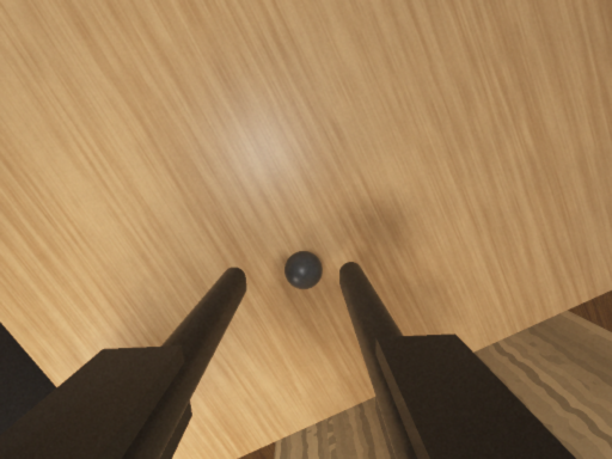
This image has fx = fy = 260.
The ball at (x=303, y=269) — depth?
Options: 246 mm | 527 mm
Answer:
246 mm
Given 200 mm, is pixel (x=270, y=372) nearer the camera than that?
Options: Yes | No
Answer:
No
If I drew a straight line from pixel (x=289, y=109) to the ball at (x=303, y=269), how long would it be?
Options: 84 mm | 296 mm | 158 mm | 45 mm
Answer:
158 mm
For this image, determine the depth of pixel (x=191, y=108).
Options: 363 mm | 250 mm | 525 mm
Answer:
250 mm
